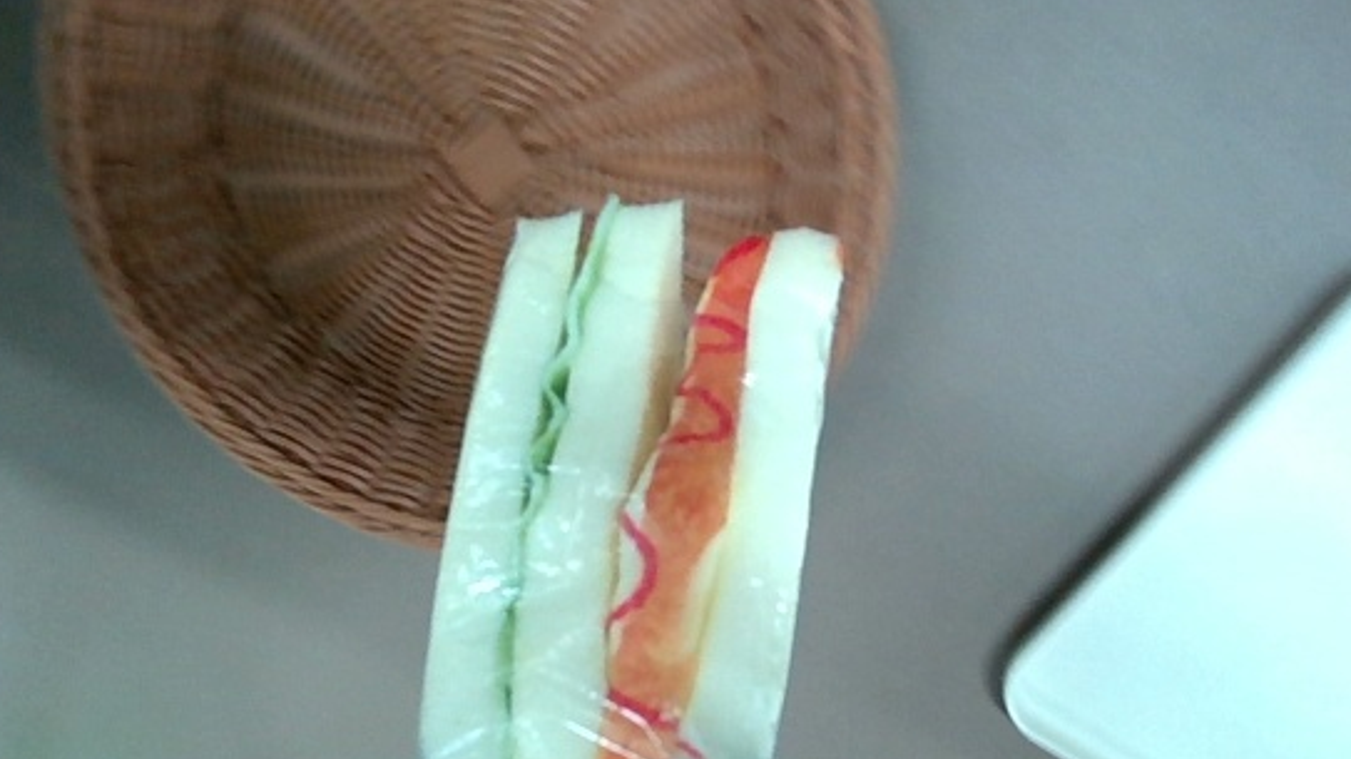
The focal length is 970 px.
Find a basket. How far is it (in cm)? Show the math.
Location: (347, 46)
Opposite edges: (60, 181), (891, 181)
Size in the image = 891 - 60 = 831 px
Actual size: about 29.3 cm
Depth = focal length * actual size / size in the image = 970 * 29.3 / 831 = 34.2 cm
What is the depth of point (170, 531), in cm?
45.5
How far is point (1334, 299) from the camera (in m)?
0.38
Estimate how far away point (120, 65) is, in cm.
33.9
